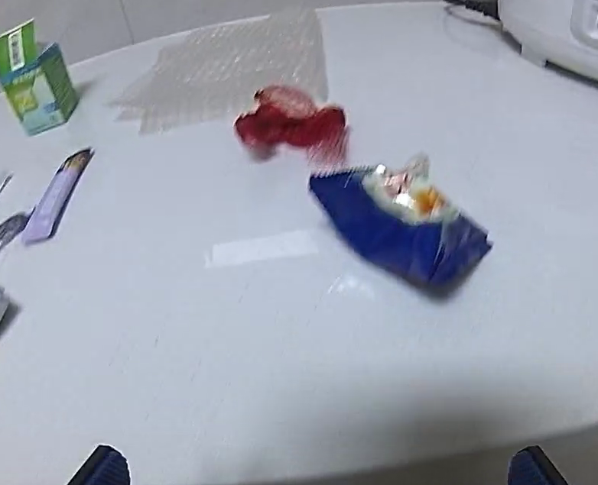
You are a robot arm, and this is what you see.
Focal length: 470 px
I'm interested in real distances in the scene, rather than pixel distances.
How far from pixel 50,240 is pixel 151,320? Approx. 4.8 inches
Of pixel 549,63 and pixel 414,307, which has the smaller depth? Pixel 414,307
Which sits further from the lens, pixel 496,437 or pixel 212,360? Pixel 212,360
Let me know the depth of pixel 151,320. Approx. 9.0 inches
